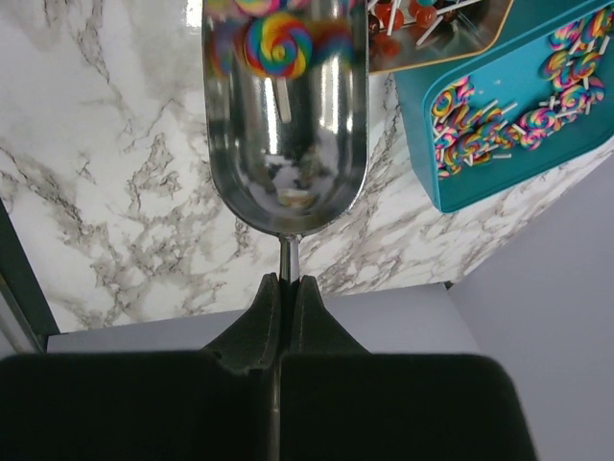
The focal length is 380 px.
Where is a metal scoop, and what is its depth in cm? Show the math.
Location: (289, 138)
Opposite edges: (209, 144), (366, 139)
Size in the image = sqrt((366 - 209)^2 + (144 - 139)^2) = 157 px
Actual size: about 4.9 cm
Depth = focal length * actual size / size in the image = 380 * 4.9 / 157 = 11.9 cm
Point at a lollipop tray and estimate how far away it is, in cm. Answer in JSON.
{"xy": [504, 74], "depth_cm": 33.2}
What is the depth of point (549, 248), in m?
0.620
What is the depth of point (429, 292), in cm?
81.5
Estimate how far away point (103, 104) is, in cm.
25.1
